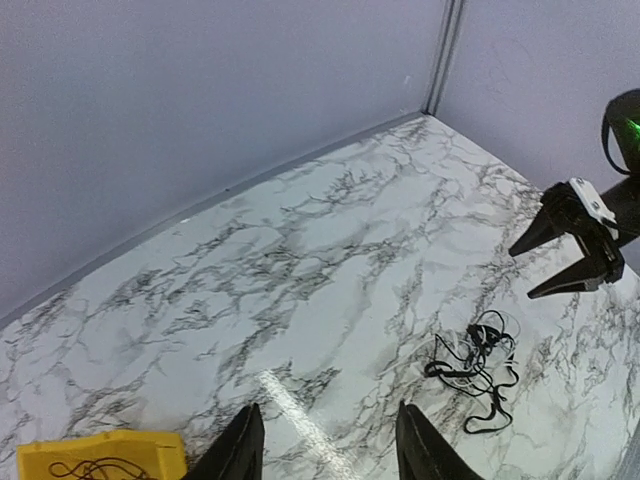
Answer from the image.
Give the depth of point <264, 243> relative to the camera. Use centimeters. About 47.4cm
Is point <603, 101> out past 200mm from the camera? Yes
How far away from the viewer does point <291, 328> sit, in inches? About 15.5in
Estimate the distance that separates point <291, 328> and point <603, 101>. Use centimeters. About 67.2cm
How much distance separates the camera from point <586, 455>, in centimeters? About 28.4cm
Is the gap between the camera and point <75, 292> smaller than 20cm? No
